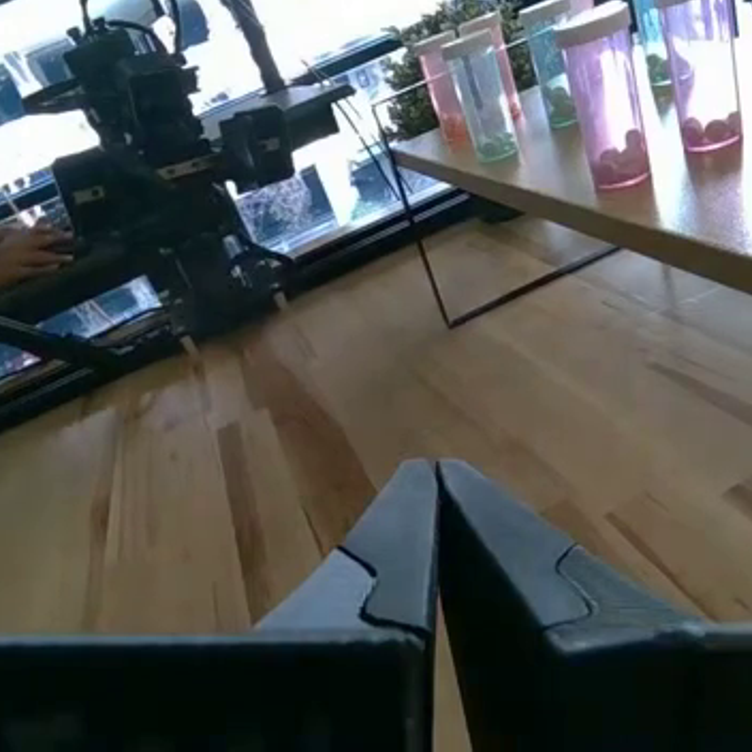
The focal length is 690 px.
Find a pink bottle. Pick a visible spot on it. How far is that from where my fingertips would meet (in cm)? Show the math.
Where the fingertips would meet: pixel (444, 484), depth ≈ 10.9 cm
Pink bottle: pixel (592, 35), depth ≈ 23.8 cm
Ahead = object depth - fingertip depth = 23.8 - 10.9 = 12.9 cm
Right of the fingertips ≈ 6.4 cm
Down from the fingertips ≈ -13.3 cm
Straight-line distance = √(ahead² + right² + down²) = √(12.9² + 6.4² + (-13.3)²) = 19.6 cm
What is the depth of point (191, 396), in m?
0.61
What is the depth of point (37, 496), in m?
0.55
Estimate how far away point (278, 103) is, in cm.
53.2
